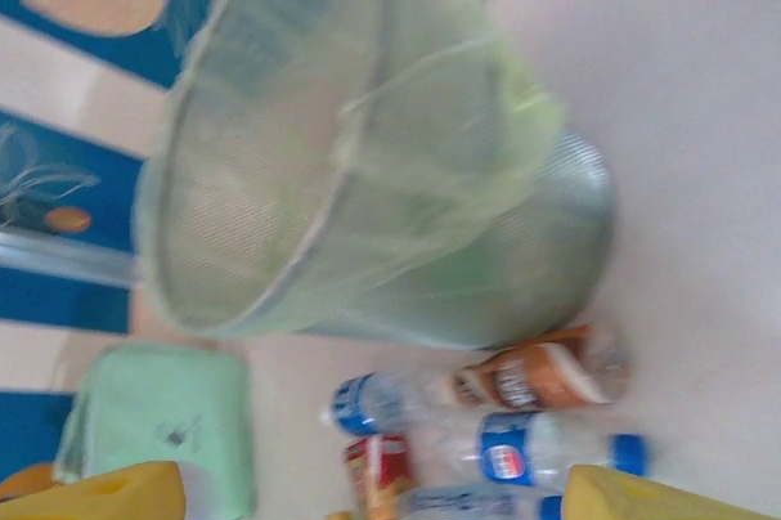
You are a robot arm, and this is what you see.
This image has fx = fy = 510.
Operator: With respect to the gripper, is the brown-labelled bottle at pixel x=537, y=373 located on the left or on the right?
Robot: right
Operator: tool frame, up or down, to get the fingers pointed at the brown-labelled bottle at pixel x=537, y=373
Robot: down
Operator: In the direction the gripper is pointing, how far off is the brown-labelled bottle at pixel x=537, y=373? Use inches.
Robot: 9.5
